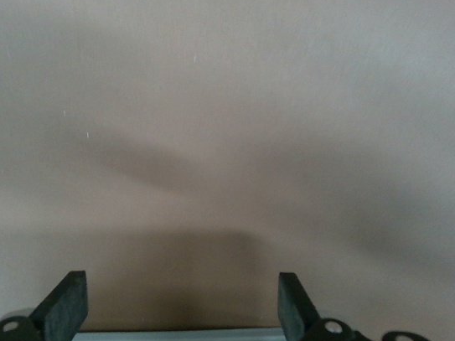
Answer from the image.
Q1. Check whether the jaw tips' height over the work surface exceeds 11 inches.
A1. no

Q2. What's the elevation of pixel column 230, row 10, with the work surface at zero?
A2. approximately 0.0 inches

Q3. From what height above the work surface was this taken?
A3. approximately 10.6 inches

